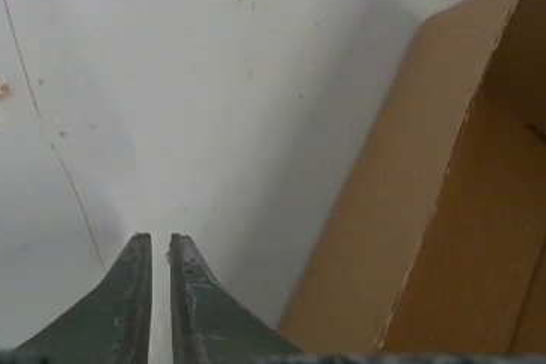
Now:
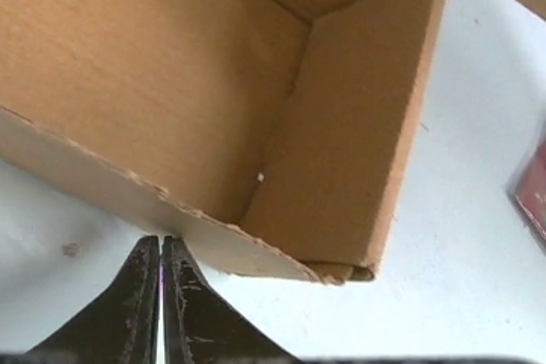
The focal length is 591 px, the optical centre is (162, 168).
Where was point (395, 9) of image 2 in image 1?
out of view
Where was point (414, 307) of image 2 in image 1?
out of view
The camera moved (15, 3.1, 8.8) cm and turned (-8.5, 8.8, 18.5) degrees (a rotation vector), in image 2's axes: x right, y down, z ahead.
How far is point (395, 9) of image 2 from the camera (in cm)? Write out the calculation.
Match in image 1: out of view, so can't triangulate
Depth by eye ~ 16.4 cm
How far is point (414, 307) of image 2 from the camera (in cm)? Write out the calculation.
Match in image 1: out of view, so can't triangulate
Depth by eye ~ 20.3 cm
